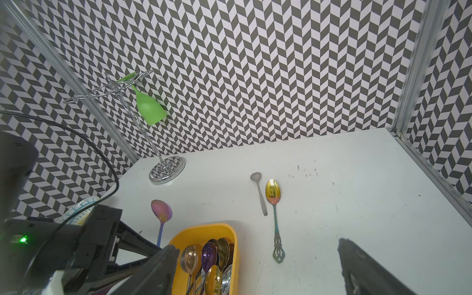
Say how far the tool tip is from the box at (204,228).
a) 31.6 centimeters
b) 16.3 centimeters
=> a) 31.6 centimeters
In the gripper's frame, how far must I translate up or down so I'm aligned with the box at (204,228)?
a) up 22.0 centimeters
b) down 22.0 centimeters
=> b) down 22.0 centimeters
